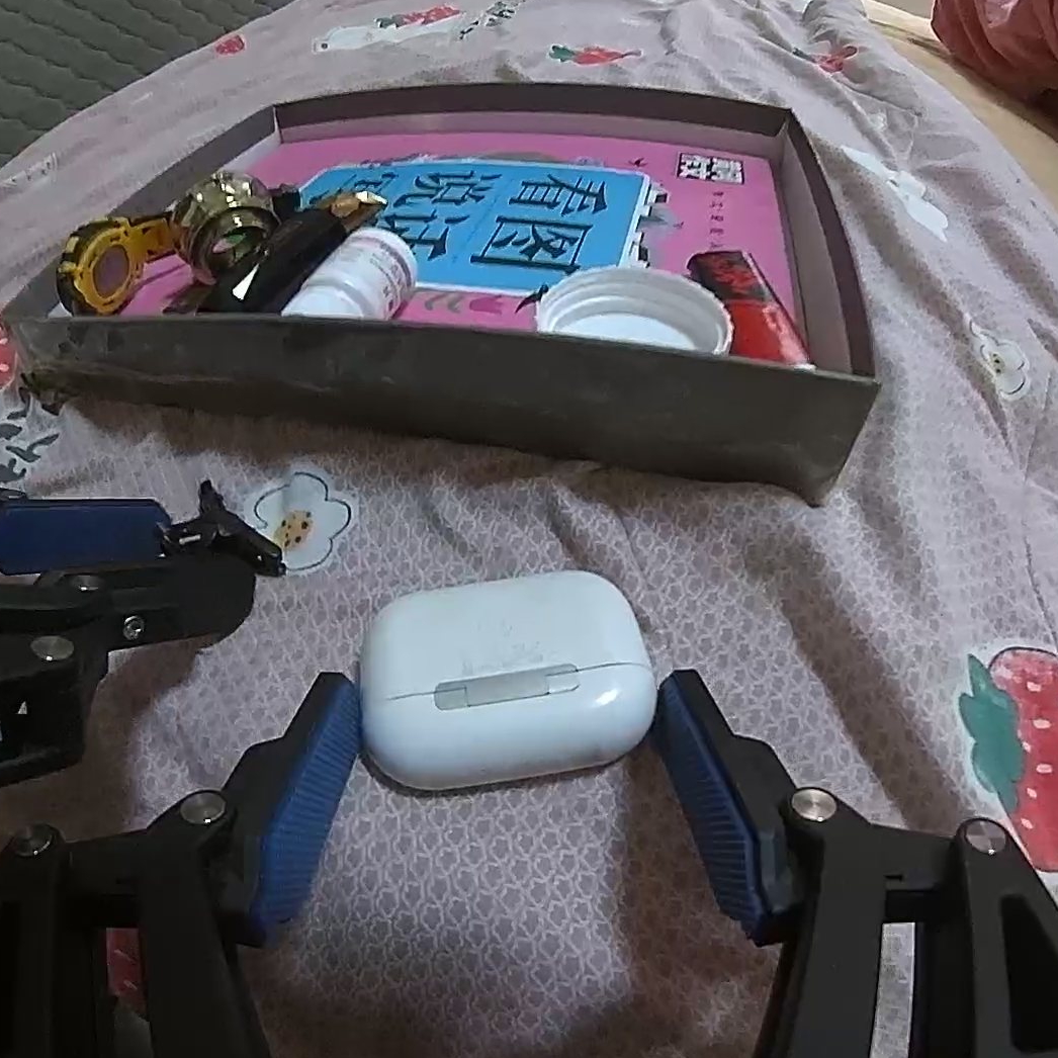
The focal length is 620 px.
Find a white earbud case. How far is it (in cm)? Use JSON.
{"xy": [499, 681], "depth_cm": 11.3}
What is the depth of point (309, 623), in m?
0.142
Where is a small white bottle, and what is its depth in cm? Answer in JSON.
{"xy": [369, 274], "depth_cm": 16.2}
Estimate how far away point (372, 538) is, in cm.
15.5
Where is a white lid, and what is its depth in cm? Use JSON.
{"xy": [639, 306], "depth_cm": 16.1}
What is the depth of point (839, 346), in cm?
14.1
